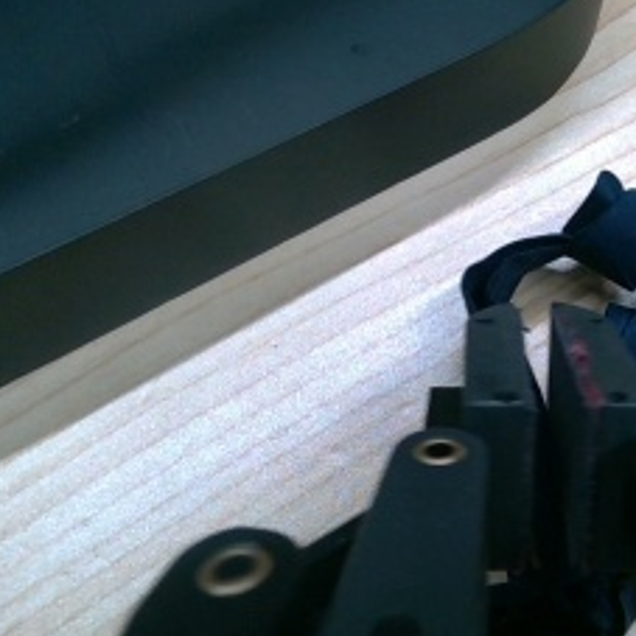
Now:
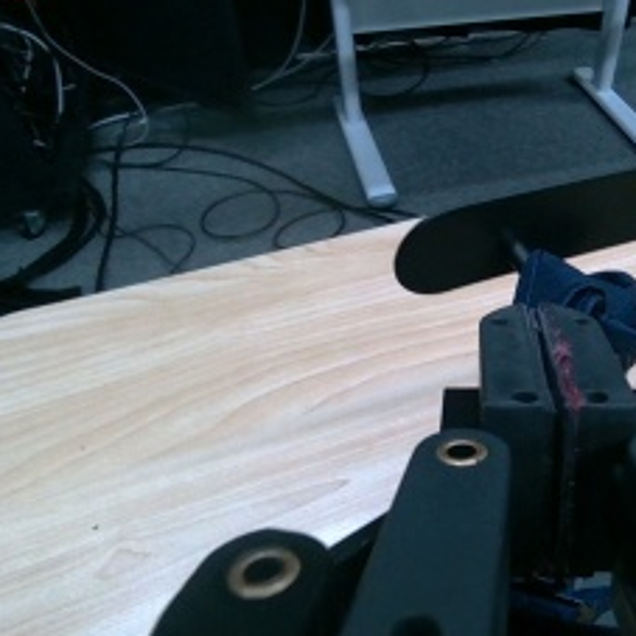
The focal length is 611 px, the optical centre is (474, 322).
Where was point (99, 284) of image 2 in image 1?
out of view
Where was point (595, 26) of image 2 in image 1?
out of view
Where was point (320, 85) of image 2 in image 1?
out of view
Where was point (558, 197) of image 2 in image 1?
moved
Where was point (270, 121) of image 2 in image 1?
out of view
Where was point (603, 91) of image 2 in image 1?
out of view
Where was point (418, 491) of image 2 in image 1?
on the gripper
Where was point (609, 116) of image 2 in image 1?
out of view
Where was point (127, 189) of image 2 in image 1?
out of view
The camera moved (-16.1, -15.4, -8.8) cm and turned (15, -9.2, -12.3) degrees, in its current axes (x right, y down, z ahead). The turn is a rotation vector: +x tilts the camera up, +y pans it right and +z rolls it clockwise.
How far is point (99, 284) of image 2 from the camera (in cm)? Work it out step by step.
Match in image 1: out of view, so can't triangulate
Depth ≈ 123.2 cm
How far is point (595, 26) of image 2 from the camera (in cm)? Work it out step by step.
Match in image 1: out of view, so can't triangulate
Depth ≈ 205.0 cm
